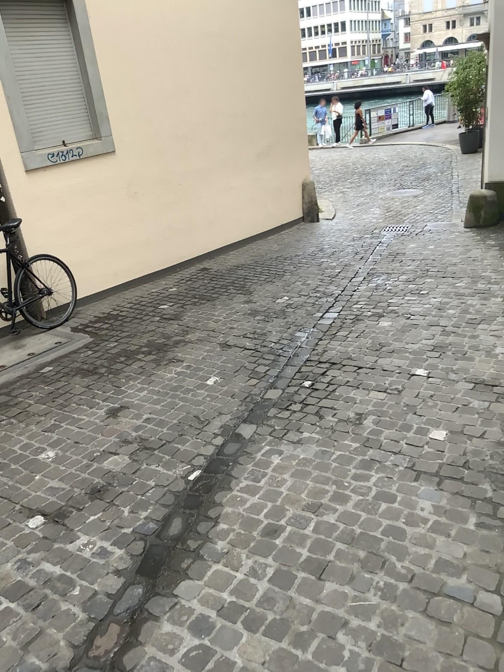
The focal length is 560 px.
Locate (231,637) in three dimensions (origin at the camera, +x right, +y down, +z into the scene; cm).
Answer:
(-6, 101, 183)

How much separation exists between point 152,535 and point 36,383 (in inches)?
79.8

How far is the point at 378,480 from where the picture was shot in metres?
2.56

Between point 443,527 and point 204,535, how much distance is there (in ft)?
3.18

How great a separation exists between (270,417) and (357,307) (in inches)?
77.1

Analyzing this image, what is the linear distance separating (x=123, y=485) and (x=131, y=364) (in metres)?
1.57

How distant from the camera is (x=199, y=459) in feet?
9.53

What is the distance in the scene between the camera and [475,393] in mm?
3240

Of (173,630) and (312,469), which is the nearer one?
(173,630)

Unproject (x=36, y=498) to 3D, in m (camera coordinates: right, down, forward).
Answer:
(-1.03, 0.82, 2.70)

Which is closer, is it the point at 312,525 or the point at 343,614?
the point at 343,614

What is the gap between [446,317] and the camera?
4.44m

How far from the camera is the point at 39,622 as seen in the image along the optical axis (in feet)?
6.49

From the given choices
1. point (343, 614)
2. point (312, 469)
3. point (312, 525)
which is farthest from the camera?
point (312, 469)

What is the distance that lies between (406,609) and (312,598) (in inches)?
12.5

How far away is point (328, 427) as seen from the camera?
3.08m

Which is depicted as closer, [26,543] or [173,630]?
[173,630]

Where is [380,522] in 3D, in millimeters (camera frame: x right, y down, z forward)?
(531, 793, 2287)

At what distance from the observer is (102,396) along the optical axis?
3.71m

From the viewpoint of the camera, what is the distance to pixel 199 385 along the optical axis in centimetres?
376

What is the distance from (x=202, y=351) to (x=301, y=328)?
2.84ft

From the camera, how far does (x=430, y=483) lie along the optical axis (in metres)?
2.49

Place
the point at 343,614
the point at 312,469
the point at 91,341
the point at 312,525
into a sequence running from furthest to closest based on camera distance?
1. the point at 91,341
2. the point at 312,469
3. the point at 312,525
4. the point at 343,614
